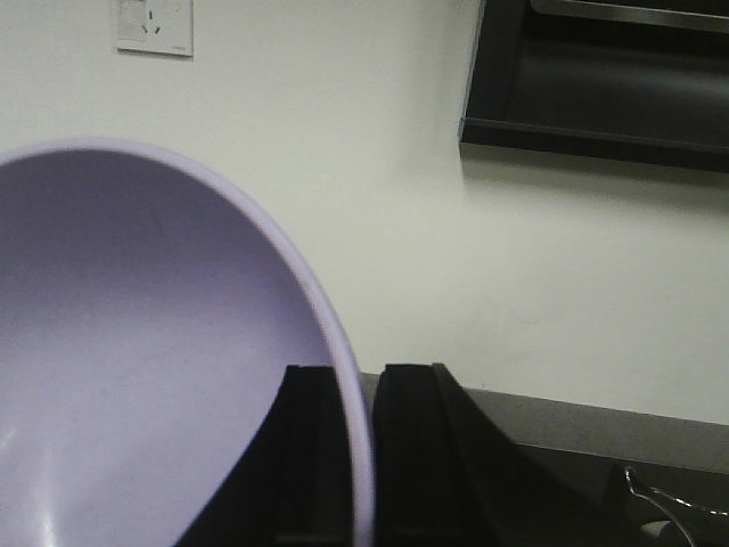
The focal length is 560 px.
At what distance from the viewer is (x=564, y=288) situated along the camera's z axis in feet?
2.169

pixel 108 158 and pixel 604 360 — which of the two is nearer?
pixel 108 158

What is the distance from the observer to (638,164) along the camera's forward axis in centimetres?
61.3

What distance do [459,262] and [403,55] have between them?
239 millimetres

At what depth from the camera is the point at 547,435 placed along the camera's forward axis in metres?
0.637

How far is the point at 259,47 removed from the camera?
0.616 meters

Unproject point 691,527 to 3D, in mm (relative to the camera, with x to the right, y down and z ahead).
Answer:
(257, 215, 456)

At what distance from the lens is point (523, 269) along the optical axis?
2.163ft

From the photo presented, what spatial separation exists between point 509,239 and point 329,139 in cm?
23.4

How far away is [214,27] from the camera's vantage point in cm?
61.4

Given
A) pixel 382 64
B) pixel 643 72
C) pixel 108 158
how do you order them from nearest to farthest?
pixel 108 158, pixel 643 72, pixel 382 64

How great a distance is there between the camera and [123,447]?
0.532ft

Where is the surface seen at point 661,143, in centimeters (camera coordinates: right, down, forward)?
(27.4, -10.6, 53.6)

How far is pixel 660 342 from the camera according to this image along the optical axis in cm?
67.0

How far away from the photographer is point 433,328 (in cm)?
69.5

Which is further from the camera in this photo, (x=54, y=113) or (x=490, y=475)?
(x=54, y=113)

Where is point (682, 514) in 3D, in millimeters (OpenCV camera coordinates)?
(255, 209, 465)

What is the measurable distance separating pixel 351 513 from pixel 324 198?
1.953 ft

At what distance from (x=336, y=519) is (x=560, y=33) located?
1.837 feet

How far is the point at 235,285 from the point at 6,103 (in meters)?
0.661

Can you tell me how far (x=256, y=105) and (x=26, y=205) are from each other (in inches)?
20.61

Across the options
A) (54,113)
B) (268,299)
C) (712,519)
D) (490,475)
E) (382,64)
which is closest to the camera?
(490,475)

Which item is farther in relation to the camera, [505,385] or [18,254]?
[505,385]
